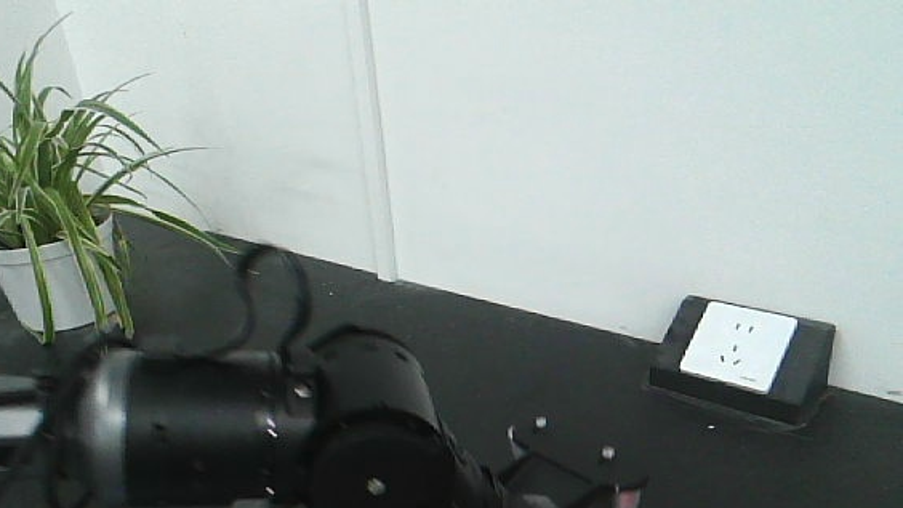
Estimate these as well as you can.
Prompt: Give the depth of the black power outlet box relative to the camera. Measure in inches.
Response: The camera depth at the black power outlet box is 29 inches.

